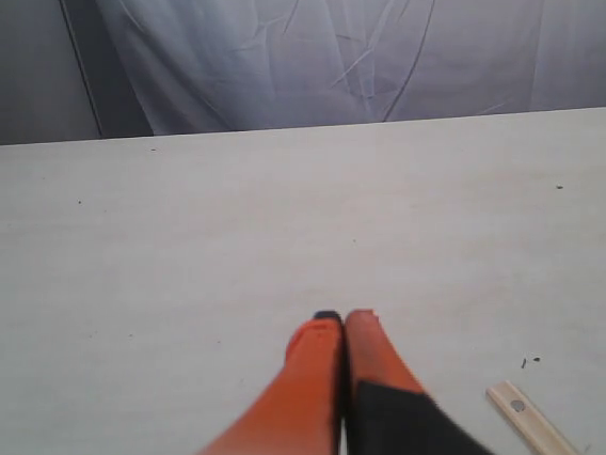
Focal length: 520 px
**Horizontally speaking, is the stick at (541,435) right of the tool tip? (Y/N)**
Y

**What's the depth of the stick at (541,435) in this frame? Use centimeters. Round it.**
30

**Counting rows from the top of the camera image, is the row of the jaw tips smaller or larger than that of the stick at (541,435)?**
smaller

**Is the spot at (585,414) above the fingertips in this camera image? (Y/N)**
N

